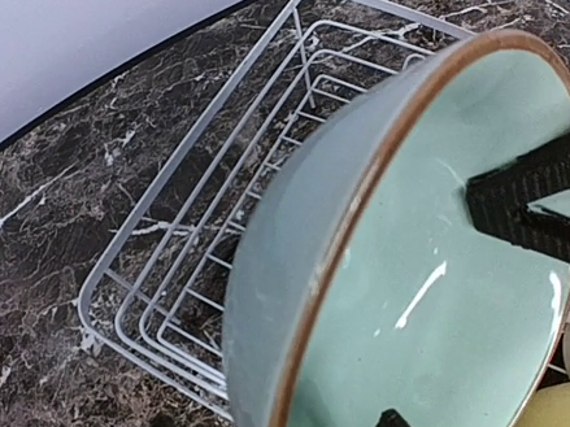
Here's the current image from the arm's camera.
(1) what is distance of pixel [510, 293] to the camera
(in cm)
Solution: Its depth is about 13.0 centimeters.
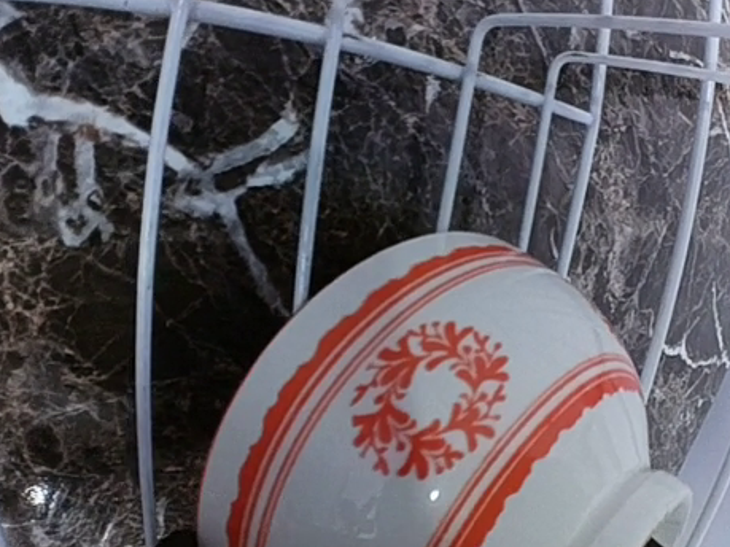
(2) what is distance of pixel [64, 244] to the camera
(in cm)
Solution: Its depth is about 9.3 centimeters.
